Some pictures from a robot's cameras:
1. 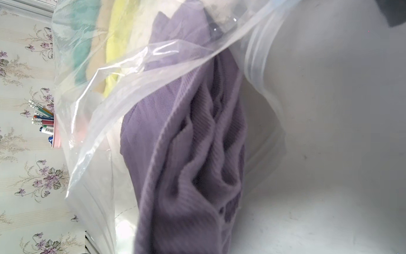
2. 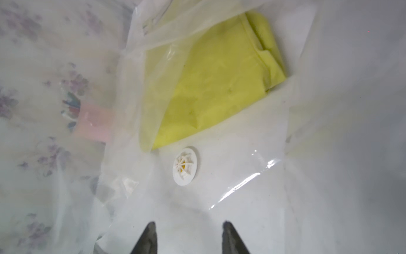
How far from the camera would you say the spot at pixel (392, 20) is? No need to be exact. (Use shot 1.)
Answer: 11 cm
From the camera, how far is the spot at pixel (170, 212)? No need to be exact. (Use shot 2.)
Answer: 32 cm
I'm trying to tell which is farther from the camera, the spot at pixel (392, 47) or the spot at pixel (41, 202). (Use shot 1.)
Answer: The spot at pixel (41, 202)
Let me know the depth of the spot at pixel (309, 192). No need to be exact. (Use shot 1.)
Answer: 14 cm
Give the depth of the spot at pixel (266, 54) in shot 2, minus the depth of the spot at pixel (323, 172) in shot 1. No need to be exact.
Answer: 10 cm
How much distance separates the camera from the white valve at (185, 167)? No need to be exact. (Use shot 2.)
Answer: 32 cm
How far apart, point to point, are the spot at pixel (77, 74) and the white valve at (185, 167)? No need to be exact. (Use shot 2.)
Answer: 54 cm
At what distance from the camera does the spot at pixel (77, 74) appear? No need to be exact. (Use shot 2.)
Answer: 62 cm
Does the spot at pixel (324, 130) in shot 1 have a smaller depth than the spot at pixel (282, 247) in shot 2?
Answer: Yes
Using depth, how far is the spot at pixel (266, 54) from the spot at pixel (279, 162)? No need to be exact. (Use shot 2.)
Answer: 11 cm
